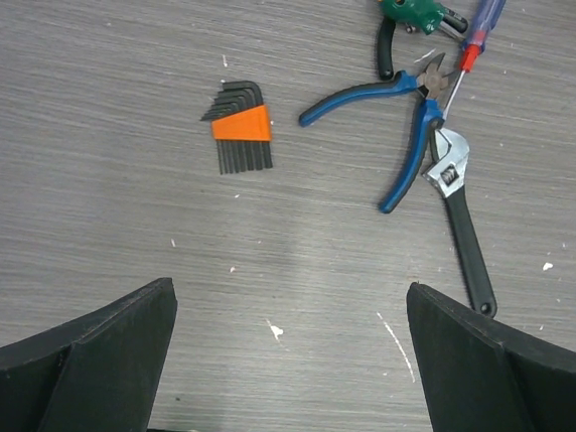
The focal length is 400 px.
Taking leftward in the camera view as positive, is the sideways position of the black-handled adjustable wrench near (457,200) minus that of the gripper positive or negative? Return JSON. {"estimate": "negative"}
Would nudging the camera rightward bring the blue-and-red-handled screwdriver near (482,30) closer to the middle of the view? Return JSON. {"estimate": "yes"}
A crop window starts centred on the image; to bring it closer to the blue-and-red-handled screwdriver near (482,30), should it slide right or left? Return JSON. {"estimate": "right"}
Seen from the camera, would moving rightward make the gripper's sideways miss of the black-handled adjustable wrench near (457,200) worse? Return JSON. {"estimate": "no"}
